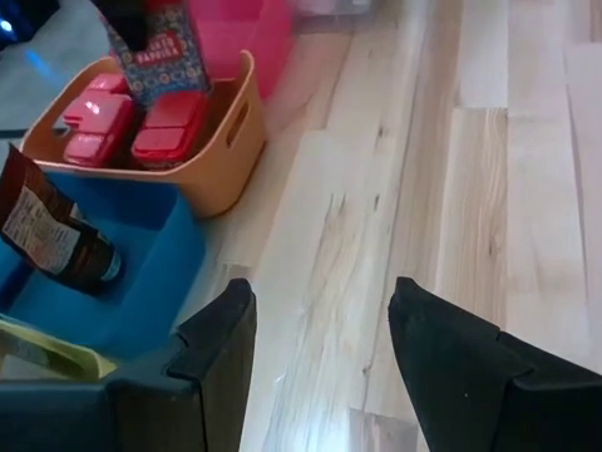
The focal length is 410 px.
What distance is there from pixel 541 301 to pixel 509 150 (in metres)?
0.129

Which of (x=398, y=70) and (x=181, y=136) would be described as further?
(x=398, y=70)

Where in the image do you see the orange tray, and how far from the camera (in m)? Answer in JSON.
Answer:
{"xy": [232, 143], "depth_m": 0.339}

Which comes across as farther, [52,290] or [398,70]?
[398,70]

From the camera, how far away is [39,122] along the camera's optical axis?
37.5 cm

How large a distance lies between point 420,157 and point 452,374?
0.293 meters

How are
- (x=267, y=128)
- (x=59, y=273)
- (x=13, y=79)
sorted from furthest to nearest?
(x=13, y=79) → (x=267, y=128) → (x=59, y=273)

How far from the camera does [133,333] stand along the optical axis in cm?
26.5

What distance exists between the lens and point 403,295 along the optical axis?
0.096m

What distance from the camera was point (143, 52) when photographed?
0.316 metres

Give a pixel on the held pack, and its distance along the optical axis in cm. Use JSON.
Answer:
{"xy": [157, 57], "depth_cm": 31.9}

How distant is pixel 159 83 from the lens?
335mm

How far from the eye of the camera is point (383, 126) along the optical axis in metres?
0.376

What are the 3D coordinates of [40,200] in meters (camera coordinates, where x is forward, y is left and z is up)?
(0.285, 0.189, 0.019)

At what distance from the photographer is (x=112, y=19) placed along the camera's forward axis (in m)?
0.288

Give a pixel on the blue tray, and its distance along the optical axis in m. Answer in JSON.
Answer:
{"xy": [156, 271], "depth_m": 0.277}

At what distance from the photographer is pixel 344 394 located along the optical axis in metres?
0.253

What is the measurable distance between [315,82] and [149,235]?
0.234 m

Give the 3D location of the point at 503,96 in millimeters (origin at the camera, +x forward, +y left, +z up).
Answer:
(361, -176, 113)

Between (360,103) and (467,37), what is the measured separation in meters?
0.133
